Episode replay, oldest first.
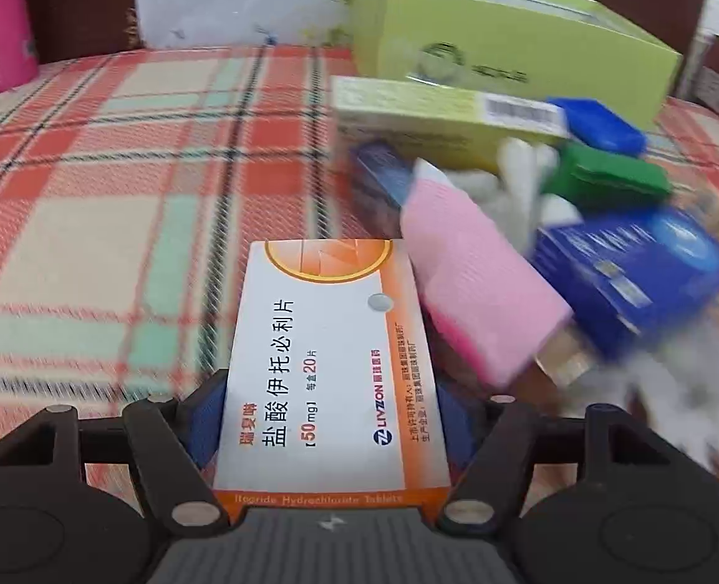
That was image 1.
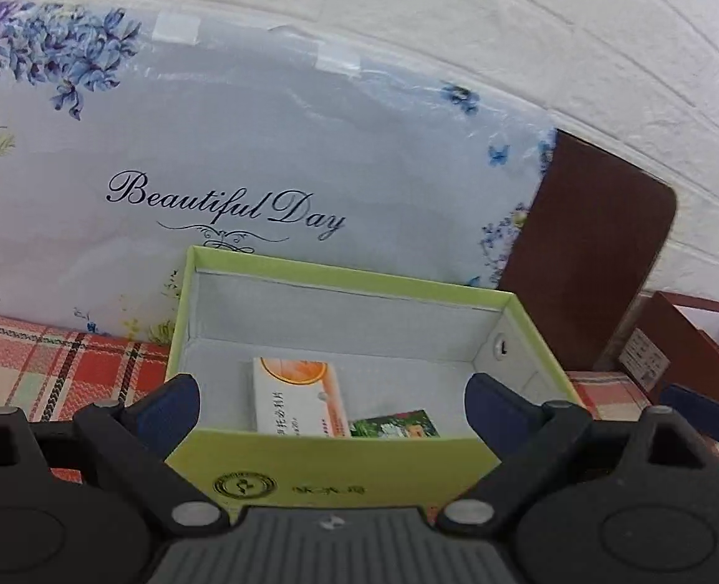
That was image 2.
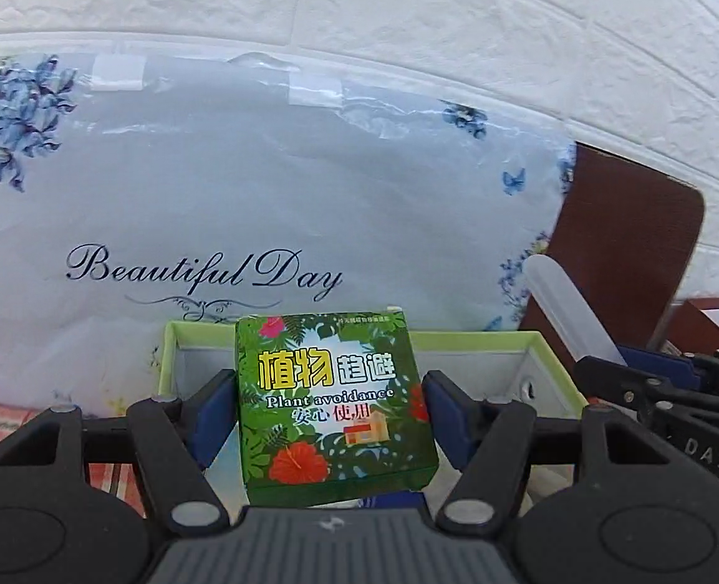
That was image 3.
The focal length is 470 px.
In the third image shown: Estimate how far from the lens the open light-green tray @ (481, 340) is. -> approx. 13.4 inches
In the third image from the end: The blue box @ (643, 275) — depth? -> approx. 5.9 inches
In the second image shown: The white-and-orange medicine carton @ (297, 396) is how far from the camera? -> approx. 13.0 inches
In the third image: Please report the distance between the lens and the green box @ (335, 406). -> approx. 5.2 inches
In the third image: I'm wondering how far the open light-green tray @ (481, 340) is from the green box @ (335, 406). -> approx. 9.1 inches
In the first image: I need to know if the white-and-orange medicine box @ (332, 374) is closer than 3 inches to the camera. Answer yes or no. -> no
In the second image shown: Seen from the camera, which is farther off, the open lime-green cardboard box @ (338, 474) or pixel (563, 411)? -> the open lime-green cardboard box @ (338, 474)
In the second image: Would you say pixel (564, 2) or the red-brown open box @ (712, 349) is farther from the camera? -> the red-brown open box @ (712, 349)
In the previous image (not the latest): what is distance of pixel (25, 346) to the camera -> approx. 11.6 inches
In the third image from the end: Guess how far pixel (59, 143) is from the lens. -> approx. 9.9 inches
